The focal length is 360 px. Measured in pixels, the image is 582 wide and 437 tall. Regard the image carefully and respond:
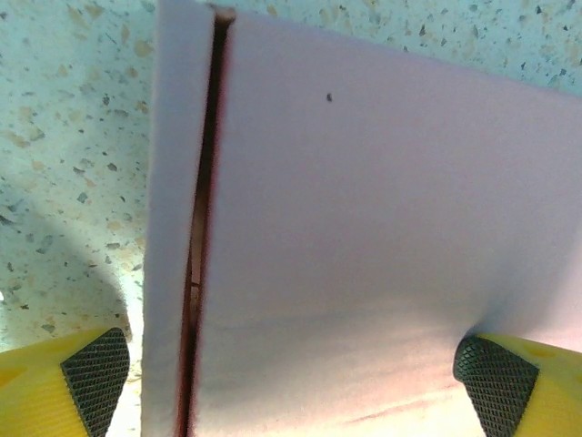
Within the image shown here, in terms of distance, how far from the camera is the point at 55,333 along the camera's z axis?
91mm

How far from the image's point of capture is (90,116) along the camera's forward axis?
7.6 cm

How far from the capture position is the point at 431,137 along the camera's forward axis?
9.5cm

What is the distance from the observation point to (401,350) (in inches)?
4.54

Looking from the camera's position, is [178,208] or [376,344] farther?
[376,344]

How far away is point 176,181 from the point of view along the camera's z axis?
0.08m

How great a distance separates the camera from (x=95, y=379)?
0.259 ft

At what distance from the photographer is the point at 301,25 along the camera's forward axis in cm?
7.6

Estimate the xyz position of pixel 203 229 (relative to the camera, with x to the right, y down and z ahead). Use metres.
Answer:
(-0.021, 0.003, 0.085)

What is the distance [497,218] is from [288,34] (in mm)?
87

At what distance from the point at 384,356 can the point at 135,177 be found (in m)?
0.09

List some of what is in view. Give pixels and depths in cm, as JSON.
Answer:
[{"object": "box", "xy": [364, 228], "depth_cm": 9.8}]

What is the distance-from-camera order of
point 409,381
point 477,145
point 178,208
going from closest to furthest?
point 178,208, point 477,145, point 409,381

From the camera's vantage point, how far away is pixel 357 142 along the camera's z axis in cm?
8.9

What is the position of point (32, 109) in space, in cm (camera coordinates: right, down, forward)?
(-5.3, -2.2, 7.2)

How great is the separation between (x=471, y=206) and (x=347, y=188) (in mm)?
43

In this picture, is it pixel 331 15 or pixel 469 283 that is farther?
pixel 469 283
